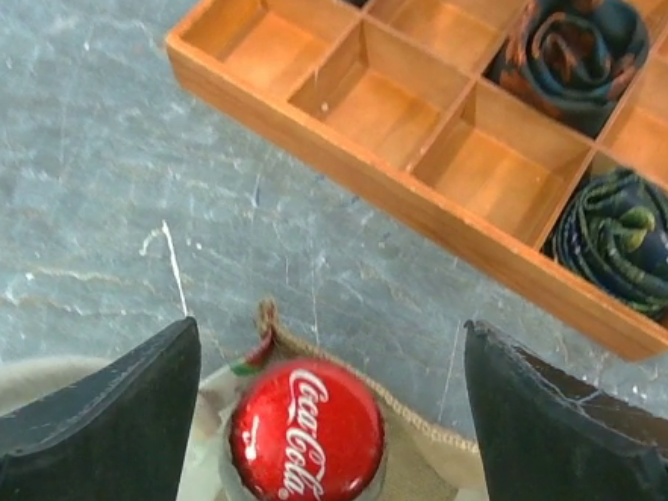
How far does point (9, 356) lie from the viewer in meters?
0.341

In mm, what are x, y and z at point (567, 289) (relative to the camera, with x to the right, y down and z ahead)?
(130, 22, 327)

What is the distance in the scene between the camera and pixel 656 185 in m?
0.347

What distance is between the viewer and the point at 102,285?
35.8cm

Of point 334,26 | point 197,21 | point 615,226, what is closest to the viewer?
point 615,226

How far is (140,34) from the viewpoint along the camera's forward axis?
425mm

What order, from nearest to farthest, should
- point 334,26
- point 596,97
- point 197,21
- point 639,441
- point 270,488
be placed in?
point 639,441 < point 270,488 < point 596,97 < point 197,21 < point 334,26

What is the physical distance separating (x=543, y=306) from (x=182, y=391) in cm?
28.3

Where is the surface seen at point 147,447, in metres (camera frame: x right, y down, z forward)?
(-0.034, 0.036, 0.107)

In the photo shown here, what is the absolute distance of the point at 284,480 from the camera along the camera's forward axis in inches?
3.81

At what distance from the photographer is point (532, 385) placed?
99 millimetres

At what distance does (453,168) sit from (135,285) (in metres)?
0.216

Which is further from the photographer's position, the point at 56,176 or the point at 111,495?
the point at 56,176

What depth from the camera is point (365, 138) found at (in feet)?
1.308

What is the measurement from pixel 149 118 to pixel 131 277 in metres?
0.112

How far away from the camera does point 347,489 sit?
97mm

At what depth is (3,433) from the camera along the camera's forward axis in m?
0.079

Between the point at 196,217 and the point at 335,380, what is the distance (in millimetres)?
290

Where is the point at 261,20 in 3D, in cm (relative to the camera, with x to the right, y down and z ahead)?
(-5.2, -16.5, 42.9)

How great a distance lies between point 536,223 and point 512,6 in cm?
15.4

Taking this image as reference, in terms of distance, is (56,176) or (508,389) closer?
(508,389)

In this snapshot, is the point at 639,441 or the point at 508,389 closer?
the point at 639,441
